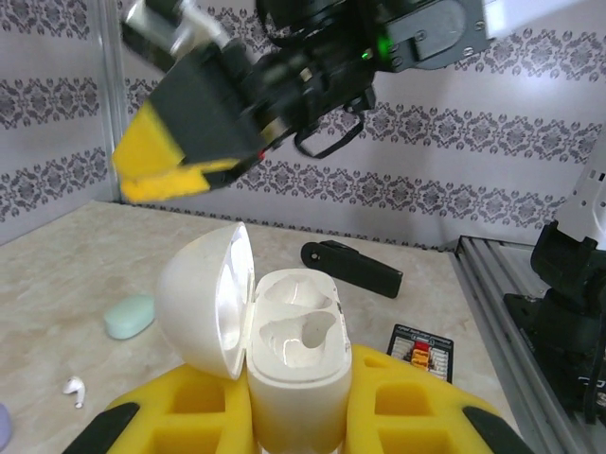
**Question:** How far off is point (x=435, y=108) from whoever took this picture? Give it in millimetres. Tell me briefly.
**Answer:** Maybe 655 mm.

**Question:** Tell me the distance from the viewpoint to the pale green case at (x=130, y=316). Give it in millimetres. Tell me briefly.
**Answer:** 411 mm.

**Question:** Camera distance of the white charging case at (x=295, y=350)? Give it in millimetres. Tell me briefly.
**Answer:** Somewhere near 75 mm.

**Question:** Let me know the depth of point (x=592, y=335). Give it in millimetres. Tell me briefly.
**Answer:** Point (x=592, y=335) sits about 404 mm away.

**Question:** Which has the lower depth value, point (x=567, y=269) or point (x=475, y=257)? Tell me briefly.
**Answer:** Point (x=567, y=269), I think.

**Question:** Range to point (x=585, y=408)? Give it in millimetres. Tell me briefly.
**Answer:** 363 mm, roughly.

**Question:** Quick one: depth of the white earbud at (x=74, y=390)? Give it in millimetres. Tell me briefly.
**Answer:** It's about 340 mm away.

